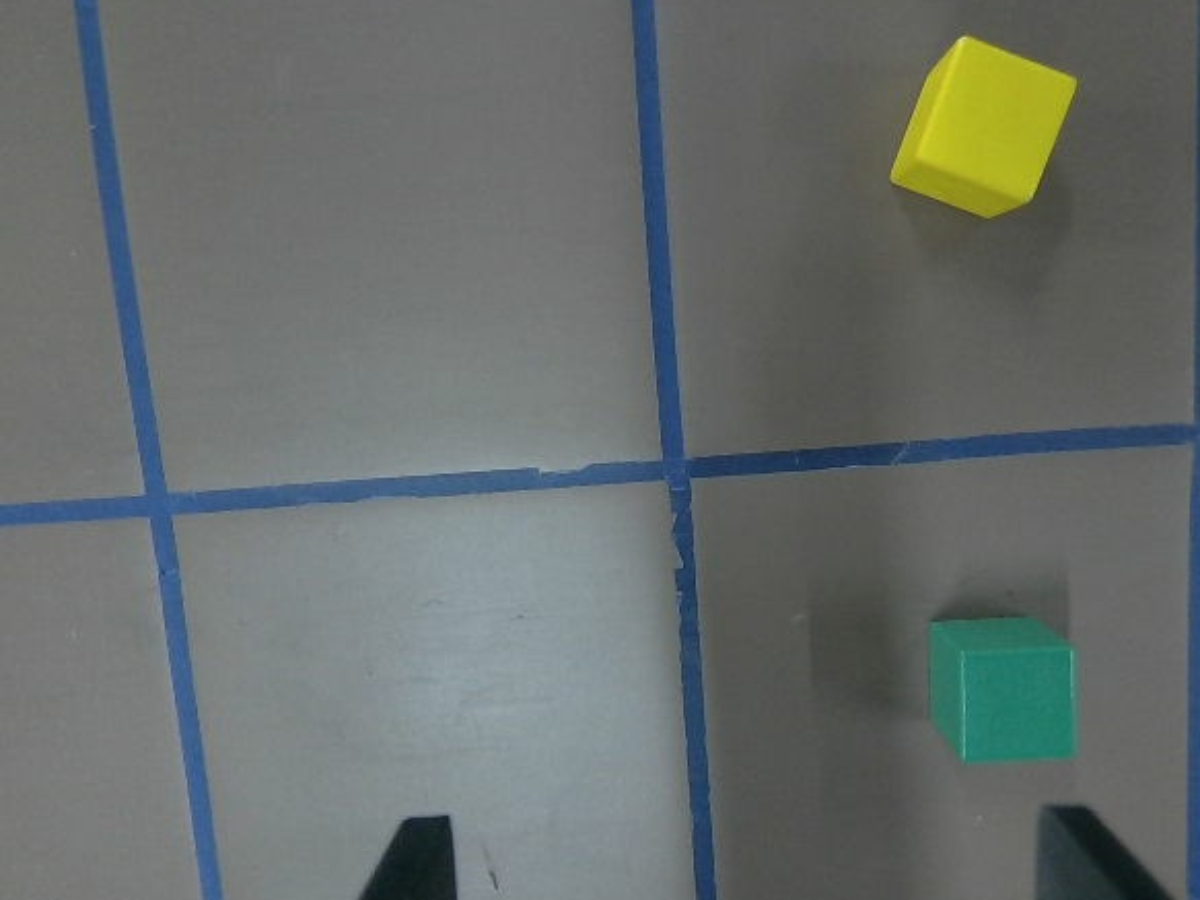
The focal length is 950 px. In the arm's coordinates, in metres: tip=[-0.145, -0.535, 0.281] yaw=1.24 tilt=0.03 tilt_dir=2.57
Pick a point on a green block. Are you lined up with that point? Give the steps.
Green block: pixel (999, 672)
Where the gripper would land: (691, 562)
Gap right in the image ≈ 0.125 m
Gap up in the image ≈ -0.042 m
Image right, in the arm's axes = (cos(yaw), sin(yaw)) = (cos(1.24), sin(1.24)) = (0.325, 0.946)
Image up, in the arm's axes = (-sin(yaw), cos(yaw)) = (-0.946, 0.325)
Move = gap right × image right + gap up × image up = 0.125 × (0.325, 0.946) + (-0.042) × (-0.946, 0.325) = (0.080, 0.105) m
Goal = tip + move = (-0.145, -0.535) + (0.080, 0.105) = (-0.065, -0.430) m
Distance to move = √(0.080² + 0.105²) = 0.132 m
Lined up (within 0.02 m)? 0.132 ≥ 0.02, so no
